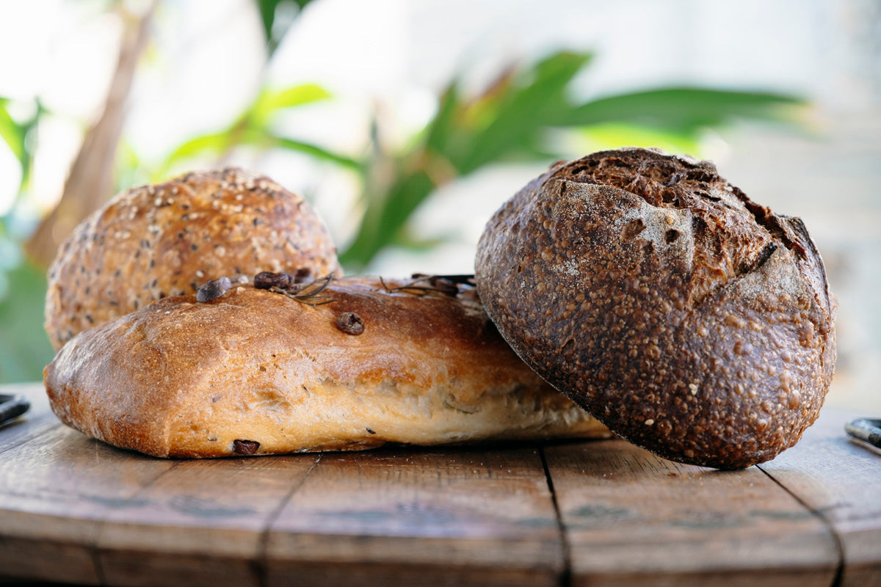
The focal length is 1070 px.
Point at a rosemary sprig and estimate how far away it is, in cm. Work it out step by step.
Location: (429, 285)
Endpoints: (382, 287), (470, 282)
Span in the image = sqrt((470 - 382)^2 + (287 - 282)^2) = 88 px
Actual span ≈ 4.7 cm
Distance = focal length * actual span / span in the image = 1070 * 4.7 / 88 = 57.1 cm
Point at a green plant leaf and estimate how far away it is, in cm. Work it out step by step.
Location: (679, 108)
Endpoints: (552, 120), (802, 103)
Span in the image = sqrt((802 - 552)^2 + (120 - 103)^2) = 251 px
Actual span ≈ 24.0 cm
Distance = focal length * actual span / span in the image = 1070 * 24.0 / 251 = 102.3 cm
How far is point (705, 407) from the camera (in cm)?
45.6
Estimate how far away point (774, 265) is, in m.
0.474
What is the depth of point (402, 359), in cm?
52.2
